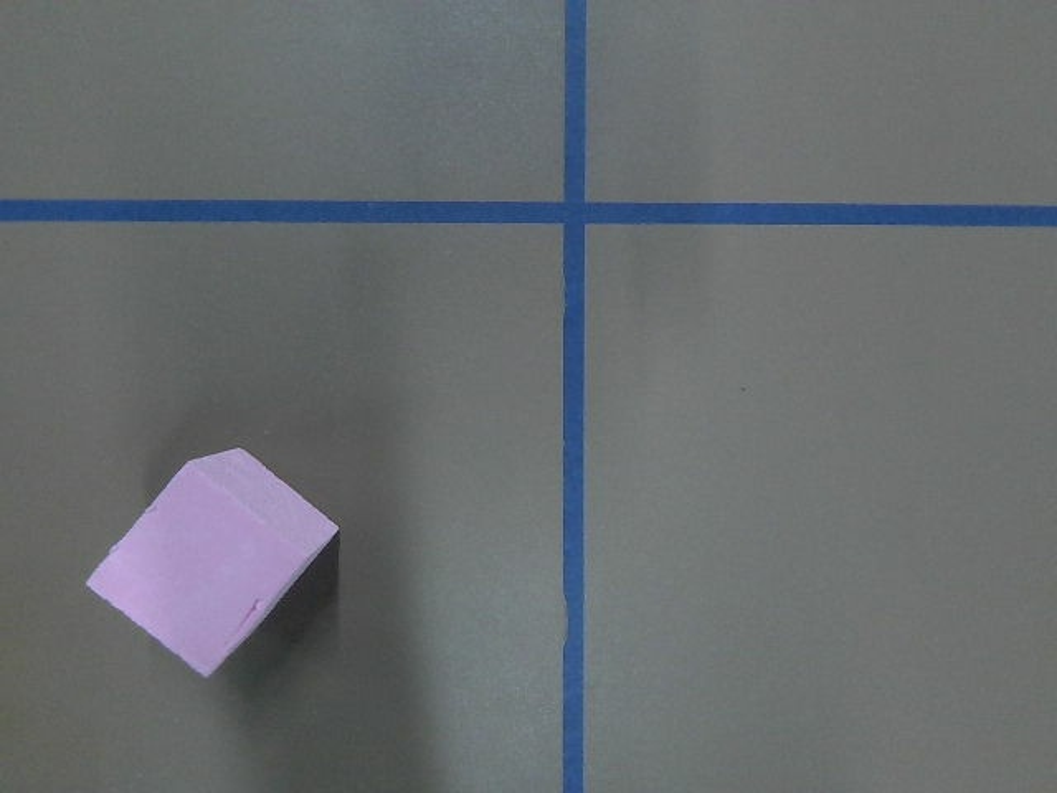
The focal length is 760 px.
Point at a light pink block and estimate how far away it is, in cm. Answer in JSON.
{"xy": [222, 544], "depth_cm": 29.3}
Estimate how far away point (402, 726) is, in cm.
36.0
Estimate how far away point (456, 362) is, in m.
0.36
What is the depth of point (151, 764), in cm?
35.6
